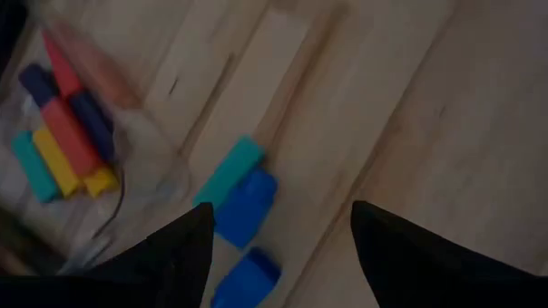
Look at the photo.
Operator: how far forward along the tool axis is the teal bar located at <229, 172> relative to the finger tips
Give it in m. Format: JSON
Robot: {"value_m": 0.130}
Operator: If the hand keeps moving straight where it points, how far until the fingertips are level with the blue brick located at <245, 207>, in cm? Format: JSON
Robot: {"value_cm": 10.4}
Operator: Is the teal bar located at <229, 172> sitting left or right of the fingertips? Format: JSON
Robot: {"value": "left"}
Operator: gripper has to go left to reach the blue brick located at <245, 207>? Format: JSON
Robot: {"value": true}
